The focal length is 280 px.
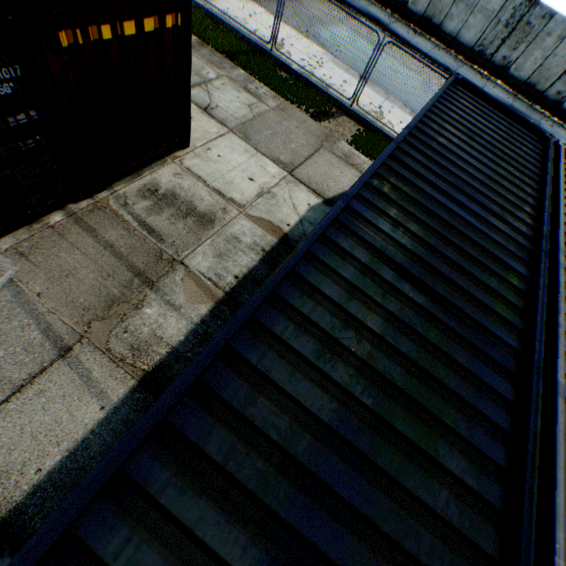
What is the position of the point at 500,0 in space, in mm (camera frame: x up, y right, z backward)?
(15429, 11855, -15453)

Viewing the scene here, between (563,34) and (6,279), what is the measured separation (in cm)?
2561

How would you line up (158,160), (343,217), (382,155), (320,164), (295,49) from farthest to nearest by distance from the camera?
(295,49) > (320,164) > (158,160) > (382,155) > (343,217)

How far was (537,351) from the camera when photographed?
109 inches

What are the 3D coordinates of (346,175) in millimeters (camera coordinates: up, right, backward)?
(3177, 1870, -8367)

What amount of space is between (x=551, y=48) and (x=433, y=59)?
6.14m

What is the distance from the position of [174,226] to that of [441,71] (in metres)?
18.8

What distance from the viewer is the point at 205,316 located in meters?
5.10

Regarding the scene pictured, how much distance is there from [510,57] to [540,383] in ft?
74.5

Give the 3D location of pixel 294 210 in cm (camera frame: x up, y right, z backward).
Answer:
(182, 28, -705)

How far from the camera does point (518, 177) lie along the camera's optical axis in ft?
15.9

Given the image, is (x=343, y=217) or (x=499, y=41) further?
(x=499, y=41)

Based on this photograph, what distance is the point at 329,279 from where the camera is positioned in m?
2.62

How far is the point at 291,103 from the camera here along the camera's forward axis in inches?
376

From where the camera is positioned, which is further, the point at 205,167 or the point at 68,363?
the point at 205,167

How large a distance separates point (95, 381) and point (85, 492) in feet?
10.9

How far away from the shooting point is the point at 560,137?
15.9 m

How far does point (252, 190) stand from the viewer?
22.8 feet

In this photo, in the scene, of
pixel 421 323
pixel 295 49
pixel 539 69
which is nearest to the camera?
pixel 421 323

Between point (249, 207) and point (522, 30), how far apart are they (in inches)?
815

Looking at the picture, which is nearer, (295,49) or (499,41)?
(295,49)

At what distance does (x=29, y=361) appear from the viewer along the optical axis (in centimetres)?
404

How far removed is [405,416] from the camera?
2.17 meters
